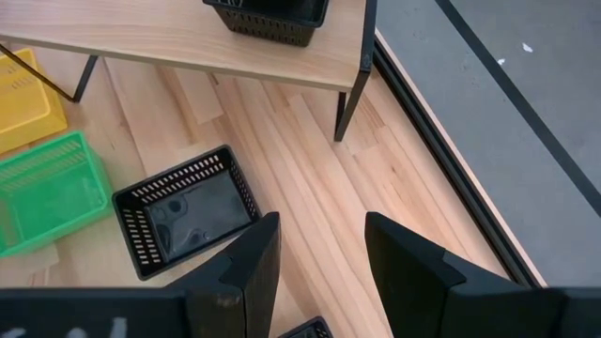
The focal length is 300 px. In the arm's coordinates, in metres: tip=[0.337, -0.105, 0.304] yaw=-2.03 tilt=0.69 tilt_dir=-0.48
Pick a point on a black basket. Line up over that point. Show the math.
Black basket: pixel (189, 207)
Where the gripper would land: (301, 262)
Error right in the image ≈ -0.156 m
Error up in the image ≈ 0.072 m
Image right, in the arm's axes = (cos(yaw), sin(yaw)) = (cos(-2.03), sin(-2.03)) = (-0.443, -0.896)
Image up, in the arm's axes = (-sin(yaw), cos(yaw)) = (0.896, -0.443)
Move = error right × image right + error up × image up = -0.156 × (-0.443, -0.896) + 0.072 × (0.896, -0.443) = (0.134, 0.108) m
Target = tip + move = (0.337, -0.105) + (0.134, 0.108) = (0.471, 0.003) m
Distance to move = √(0.134² + 0.108²) = 0.172 m
Lined up to begin with (within 0.02 m)? 0.172 ≥ 0.02, so no
